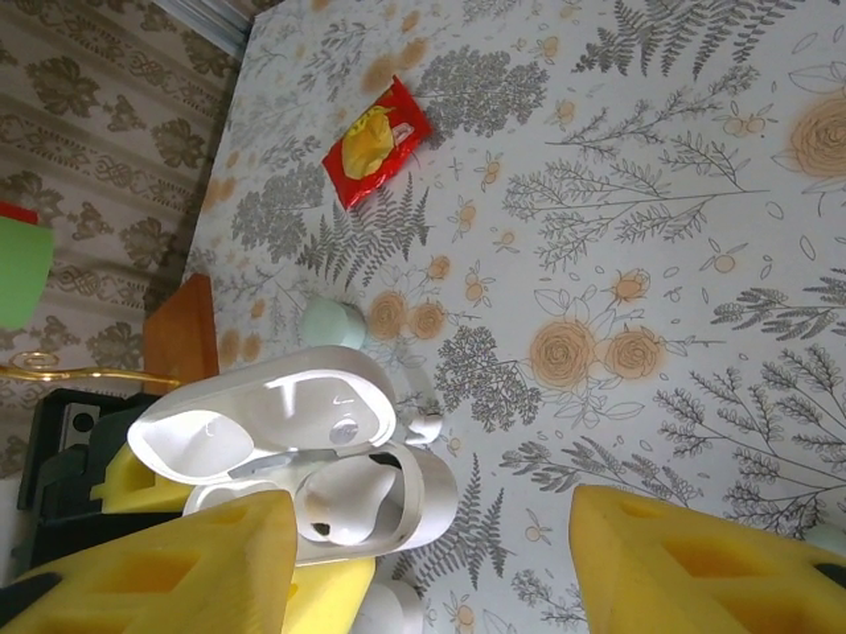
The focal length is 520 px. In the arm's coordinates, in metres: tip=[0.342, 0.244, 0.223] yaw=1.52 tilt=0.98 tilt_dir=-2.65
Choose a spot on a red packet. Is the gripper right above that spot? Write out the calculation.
Red packet: pixel (377, 139)
Where the gripper would land: (433, 513)
Gap right in the picture ≈ -0.186 m
Gap up in the picture ≈ 0.291 m
Picture right, in the arm's axes = (cos(yaw), sin(yaw)) = (cos(1.52), sin(1.52)) = (0.051, 0.999)
Picture up, in the arm's axes = (-sin(yaw), cos(yaw)) = (-0.999, 0.051)
Move = gap right × picture right + gap up × picture up = -0.186 × (0.051, 0.999) + 0.291 × (-0.999, 0.051) = (-0.300, -0.171) m
New position = tip + move = (0.342, 0.244) + (-0.300, -0.171) = (0.042, 0.073) m
Length of the move = √((-0.300)² + (-0.171)²) = 0.345 m
Lined up (within 0.02 m)? 0.345 ≥ 0.02, so no
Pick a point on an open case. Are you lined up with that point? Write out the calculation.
Open case: pixel (278, 416)
Where the gripper would land: (433, 513)
Gap right in the picture ≈ -0.023 m
Gap up in the picture ≈ 0.018 m
Picture right, in the arm's axes = (cos(yaw), sin(yaw)) = (cos(1.52), sin(1.52)) = (0.051, 0.999)
Picture up, in the arm's axes = (-sin(yaw), cos(yaw)) = (-0.999, 0.051)
Move = gap right × picture right + gap up × picture up = -0.023 × (0.051, 0.999) + 0.018 × (-0.999, 0.051) = (-0.019, -0.022) m
New position = tip + move = (0.342, 0.244) + (-0.019, -0.022) = (0.323, 0.222) m
Length of the move = √((-0.019)² + (-0.022)²) = 0.029 m
Lined up (within 0.02 m)? 0.029 ≥ 0.02, so no
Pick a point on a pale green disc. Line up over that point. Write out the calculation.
Pale green disc: pixel (331, 321)
Where the gripper would land: (433, 513)
Gap right in the picture ≈ -0.227 m
Gap up in the picture ≈ 0.138 m
Picture right, in the arm's axes = (cos(yaw), sin(yaw)) = (cos(1.52), sin(1.52)) = (0.051, 0.999)
Picture up, in the arm's axes = (-sin(yaw), cos(yaw)) = (-0.999, 0.051)
Move = gap right × picture right + gap up × picture up = -0.227 × (0.051, 0.999) + 0.138 × (-0.999, 0.051) = (-0.149, -0.220) m
New position = tip + move = (0.342, 0.244) + (-0.149, -0.220) = (0.193, 0.024) m
Length of the move = √((-0.149)² + (-0.220)²) = 0.266 m
Lined up before moving (within 0.02 m)? 0.266 ≥ 0.02, so no
